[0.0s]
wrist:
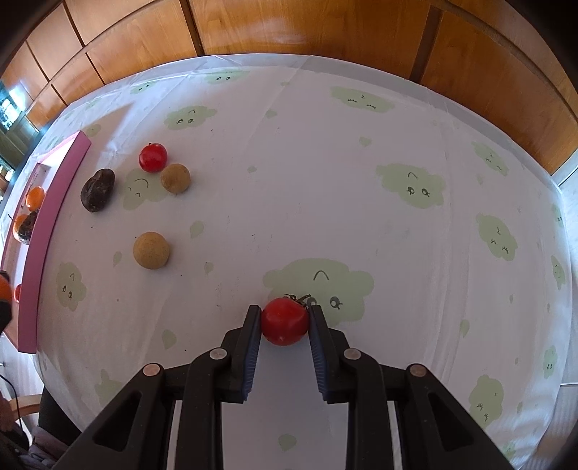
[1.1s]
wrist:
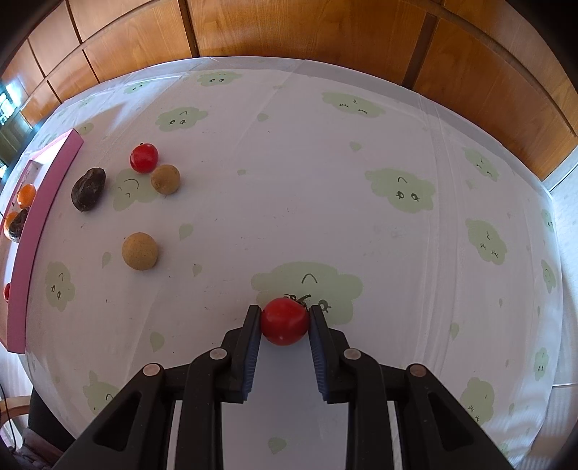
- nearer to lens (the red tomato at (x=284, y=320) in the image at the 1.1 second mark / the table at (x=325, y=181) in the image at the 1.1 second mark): the red tomato
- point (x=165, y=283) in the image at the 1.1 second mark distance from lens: 13.3cm
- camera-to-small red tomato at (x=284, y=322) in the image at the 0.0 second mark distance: 10.8cm
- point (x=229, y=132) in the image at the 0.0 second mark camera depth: 17.9cm
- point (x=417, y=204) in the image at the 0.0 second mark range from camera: 14.8cm
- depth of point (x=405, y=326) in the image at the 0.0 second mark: 12.1cm
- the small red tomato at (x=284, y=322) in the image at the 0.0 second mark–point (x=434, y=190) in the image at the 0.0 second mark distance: 16.0cm
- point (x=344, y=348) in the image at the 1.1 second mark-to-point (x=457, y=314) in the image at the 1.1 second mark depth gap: 4.0cm
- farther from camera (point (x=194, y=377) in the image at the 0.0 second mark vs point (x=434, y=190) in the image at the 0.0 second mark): point (x=434, y=190) in the image at the 0.0 second mark
